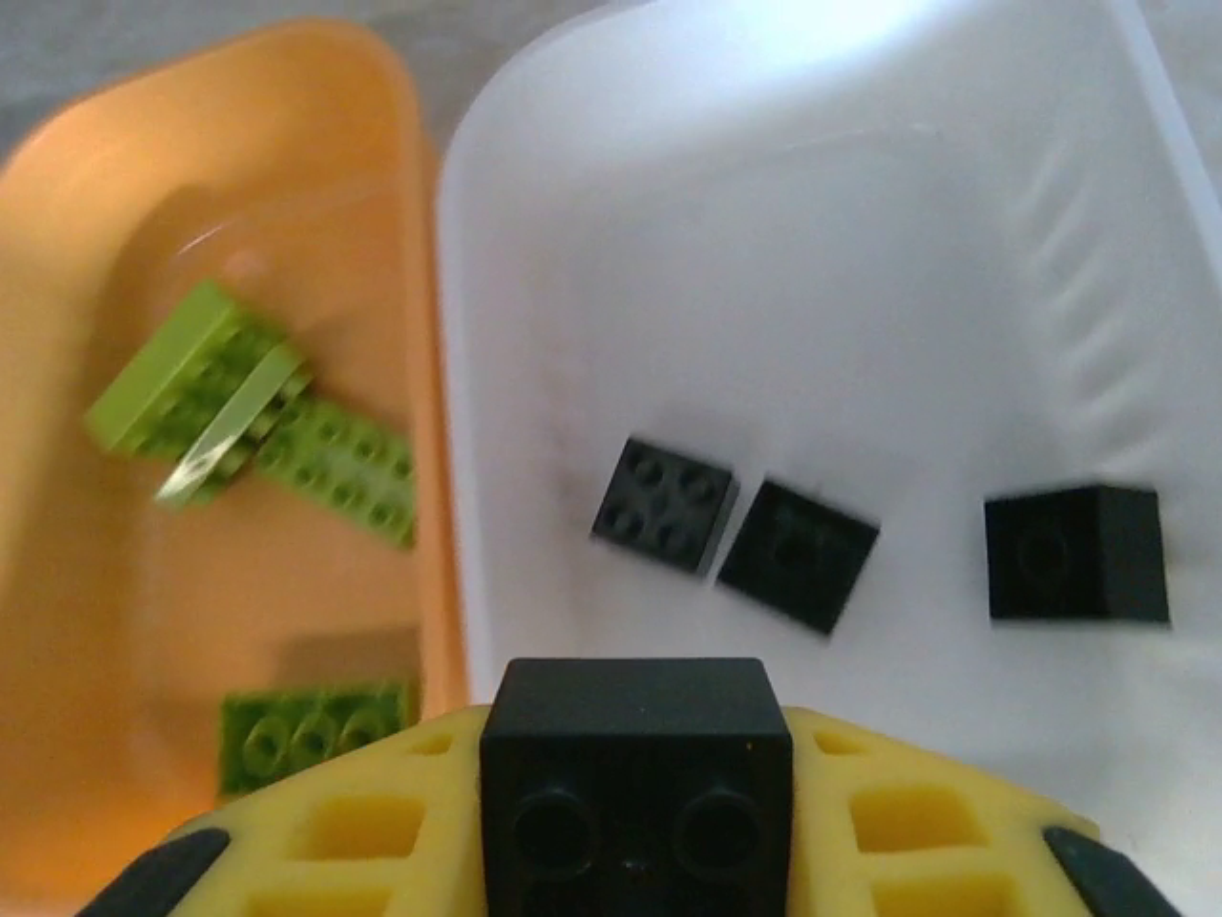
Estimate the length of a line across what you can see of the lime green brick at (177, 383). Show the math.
Real span ≈ 6.3 cm
Opposite edges: (120, 451), (241, 309)
Span in the image = √((241 - 120)² + (451 - 309)²) = 187 px
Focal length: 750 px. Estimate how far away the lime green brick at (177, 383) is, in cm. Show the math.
Depth = focal length · real span / span in the image = 750 · 6.3 / 187 = 25.3 cm
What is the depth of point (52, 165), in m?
0.249
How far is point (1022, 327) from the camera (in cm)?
20.7
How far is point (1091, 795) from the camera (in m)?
0.180
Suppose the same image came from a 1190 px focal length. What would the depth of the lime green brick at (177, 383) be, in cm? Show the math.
Depth = focal length · real span / span in the image = 1190 · 6.3 / 187 = 40.1 cm
